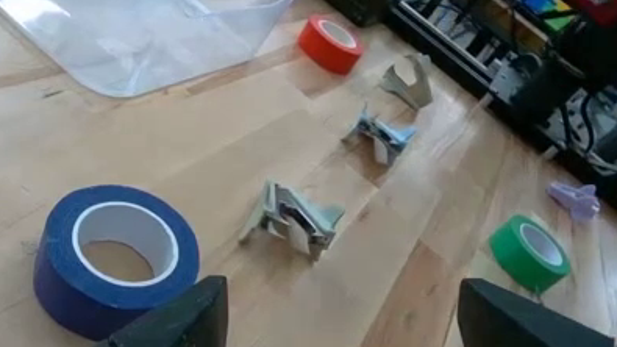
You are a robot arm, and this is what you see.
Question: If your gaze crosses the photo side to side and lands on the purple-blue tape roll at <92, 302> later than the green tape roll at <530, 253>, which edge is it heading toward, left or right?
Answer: left

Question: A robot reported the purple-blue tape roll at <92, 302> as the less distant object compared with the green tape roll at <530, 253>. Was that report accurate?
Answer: yes

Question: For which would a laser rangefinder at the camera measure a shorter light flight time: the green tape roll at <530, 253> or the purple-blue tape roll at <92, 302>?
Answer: the purple-blue tape roll

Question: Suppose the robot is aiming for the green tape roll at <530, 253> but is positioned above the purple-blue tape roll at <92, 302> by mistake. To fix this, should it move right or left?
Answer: right

